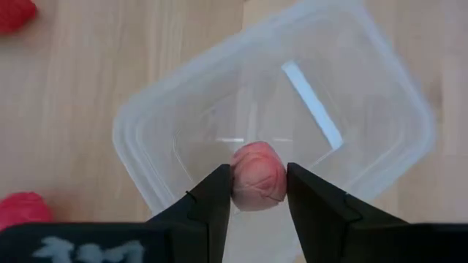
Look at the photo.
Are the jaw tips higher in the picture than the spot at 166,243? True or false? true
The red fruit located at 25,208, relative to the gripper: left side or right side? left
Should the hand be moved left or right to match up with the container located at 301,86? right
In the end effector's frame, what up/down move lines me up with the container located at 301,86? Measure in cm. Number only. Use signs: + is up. 2.3
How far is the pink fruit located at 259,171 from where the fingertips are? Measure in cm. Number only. 1.1
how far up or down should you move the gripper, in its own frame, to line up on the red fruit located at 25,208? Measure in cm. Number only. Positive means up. -3.3
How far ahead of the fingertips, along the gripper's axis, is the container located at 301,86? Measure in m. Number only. 0.100
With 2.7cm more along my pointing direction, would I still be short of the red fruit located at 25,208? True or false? false
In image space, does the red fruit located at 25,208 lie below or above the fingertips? below
